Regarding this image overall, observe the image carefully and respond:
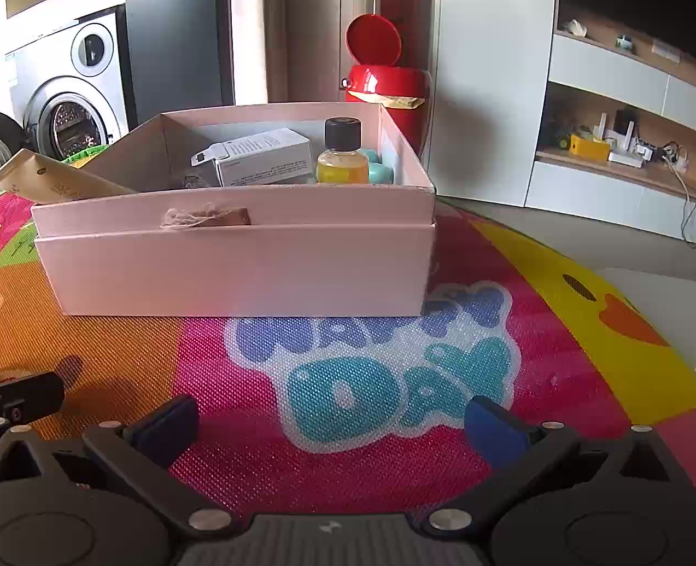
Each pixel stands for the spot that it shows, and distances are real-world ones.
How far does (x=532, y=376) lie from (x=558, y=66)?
1.582m

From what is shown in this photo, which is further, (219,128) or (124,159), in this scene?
(219,128)

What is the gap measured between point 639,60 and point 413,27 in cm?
97.3

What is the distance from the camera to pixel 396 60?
1197 millimetres

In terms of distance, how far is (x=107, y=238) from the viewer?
0.549 ft

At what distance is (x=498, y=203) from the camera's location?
64.35 inches

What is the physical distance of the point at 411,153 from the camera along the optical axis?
8.07 inches

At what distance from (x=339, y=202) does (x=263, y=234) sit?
1.39 inches

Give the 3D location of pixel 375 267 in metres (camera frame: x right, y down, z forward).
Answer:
(0.012, -0.007, 0.184)

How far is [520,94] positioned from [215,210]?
5.099ft

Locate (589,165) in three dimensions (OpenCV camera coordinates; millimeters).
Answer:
(1034, -513, 1479)

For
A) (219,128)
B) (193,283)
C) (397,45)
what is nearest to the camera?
(193,283)

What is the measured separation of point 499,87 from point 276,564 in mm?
1636

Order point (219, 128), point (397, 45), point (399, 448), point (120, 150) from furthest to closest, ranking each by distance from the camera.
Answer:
1. point (397, 45)
2. point (219, 128)
3. point (120, 150)
4. point (399, 448)

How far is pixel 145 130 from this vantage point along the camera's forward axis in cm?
28.6

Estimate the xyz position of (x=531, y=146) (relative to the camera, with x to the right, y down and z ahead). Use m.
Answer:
(0.738, -0.555, 1.463)

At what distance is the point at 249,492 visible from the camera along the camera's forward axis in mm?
124

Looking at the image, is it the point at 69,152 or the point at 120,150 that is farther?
the point at 69,152

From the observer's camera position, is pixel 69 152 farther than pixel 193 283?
Yes

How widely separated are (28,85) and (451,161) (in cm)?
169.6

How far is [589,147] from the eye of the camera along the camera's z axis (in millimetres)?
1512

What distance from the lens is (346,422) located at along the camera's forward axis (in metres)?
0.150

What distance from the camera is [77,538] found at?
41mm
